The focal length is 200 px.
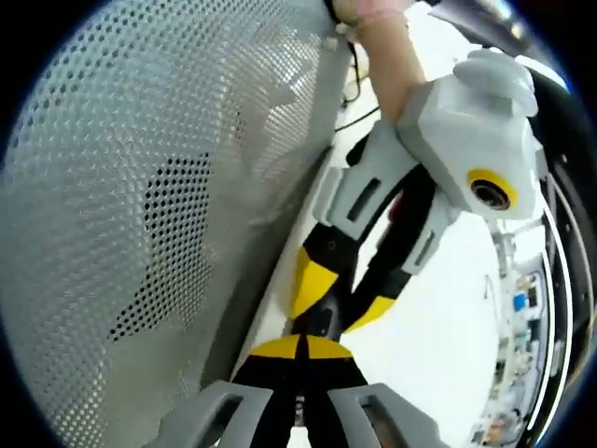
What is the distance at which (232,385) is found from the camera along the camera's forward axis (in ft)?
0.17

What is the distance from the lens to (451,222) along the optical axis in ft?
0.35

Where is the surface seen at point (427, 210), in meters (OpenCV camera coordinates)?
(0.079, -0.019, 0.103)

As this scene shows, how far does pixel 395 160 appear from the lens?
86 mm

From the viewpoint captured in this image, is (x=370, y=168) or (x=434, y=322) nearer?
(x=370, y=168)

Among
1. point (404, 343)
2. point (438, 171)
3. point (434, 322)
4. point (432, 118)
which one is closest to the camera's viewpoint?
point (432, 118)

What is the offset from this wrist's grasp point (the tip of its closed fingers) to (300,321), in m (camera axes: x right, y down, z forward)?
(-0.011, -0.002, -0.004)

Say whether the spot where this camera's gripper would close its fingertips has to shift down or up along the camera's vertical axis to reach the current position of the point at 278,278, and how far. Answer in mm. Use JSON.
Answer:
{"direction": "up", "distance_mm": 28}

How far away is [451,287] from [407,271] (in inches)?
10.60

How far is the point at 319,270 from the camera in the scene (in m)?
0.10

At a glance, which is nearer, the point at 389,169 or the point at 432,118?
the point at 432,118

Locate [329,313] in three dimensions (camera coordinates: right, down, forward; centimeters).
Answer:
(2.0, 4.9, 12.6)

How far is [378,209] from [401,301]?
151 millimetres

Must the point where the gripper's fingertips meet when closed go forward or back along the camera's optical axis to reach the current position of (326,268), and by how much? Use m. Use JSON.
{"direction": "back", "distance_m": 0.023}

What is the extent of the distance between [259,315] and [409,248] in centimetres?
10.9

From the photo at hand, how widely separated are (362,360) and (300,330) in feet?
0.28

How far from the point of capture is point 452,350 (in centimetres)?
23.4

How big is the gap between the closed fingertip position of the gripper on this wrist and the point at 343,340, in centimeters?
4.6

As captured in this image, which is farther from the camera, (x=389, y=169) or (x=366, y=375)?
(x=366, y=375)

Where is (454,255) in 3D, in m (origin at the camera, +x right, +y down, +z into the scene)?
(0.318, 0.030, 0.314)

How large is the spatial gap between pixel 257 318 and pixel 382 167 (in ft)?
0.40

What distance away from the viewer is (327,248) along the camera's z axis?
101 mm

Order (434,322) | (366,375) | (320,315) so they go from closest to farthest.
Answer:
(320,315)
(366,375)
(434,322)

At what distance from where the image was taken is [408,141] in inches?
2.87

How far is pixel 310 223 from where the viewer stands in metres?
0.17

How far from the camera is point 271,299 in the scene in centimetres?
13.2

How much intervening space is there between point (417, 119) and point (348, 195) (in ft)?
0.16
